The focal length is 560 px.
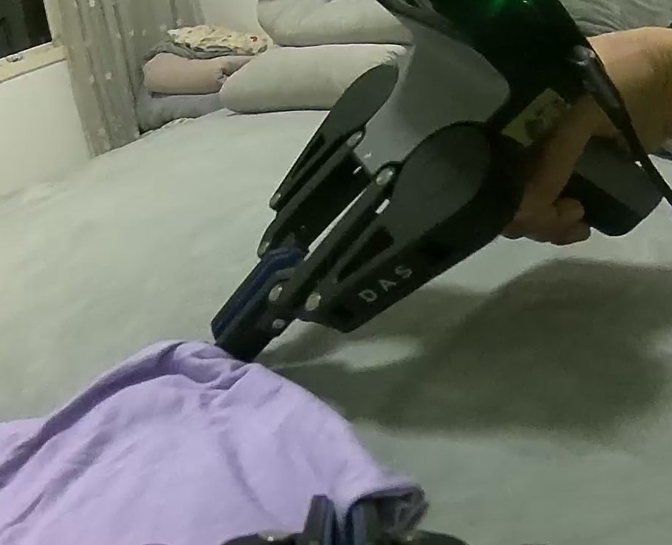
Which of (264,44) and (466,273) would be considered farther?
(264,44)

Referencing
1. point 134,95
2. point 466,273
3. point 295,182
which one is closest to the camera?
point 295,182

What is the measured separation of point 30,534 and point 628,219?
28.9 cm

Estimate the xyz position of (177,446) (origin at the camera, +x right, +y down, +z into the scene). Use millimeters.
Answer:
(-59, 63, 192)

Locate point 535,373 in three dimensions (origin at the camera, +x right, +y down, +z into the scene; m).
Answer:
(0.081, 0.039, 0.212)

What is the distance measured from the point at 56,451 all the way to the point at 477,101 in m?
0.212

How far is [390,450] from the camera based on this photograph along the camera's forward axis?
186 millimetres

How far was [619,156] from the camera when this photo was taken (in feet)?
0.719

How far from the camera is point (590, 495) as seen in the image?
14.9cm

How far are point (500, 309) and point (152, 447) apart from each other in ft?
0.568

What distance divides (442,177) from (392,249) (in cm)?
2.9

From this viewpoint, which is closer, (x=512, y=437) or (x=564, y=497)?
(x=564, y=497)

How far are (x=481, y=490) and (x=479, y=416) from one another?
38mm

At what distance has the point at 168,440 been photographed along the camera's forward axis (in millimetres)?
197

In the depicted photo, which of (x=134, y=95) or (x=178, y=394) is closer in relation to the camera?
(x=178, y=394)

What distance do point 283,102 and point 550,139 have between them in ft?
3.773

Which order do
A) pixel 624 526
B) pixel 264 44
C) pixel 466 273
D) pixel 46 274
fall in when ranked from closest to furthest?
1. pixel 624 526
2. pixel 466 273
3. pixel 46 274
4. pixel 264 44

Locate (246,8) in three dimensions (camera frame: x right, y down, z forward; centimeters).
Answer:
(-42.5, -129.6, 243.5)

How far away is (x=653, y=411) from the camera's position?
17.7 cm

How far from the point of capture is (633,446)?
164 millimetres

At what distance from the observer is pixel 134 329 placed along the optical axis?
319 millimetres

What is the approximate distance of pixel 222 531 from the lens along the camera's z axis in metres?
0.144

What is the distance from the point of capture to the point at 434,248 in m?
0.173
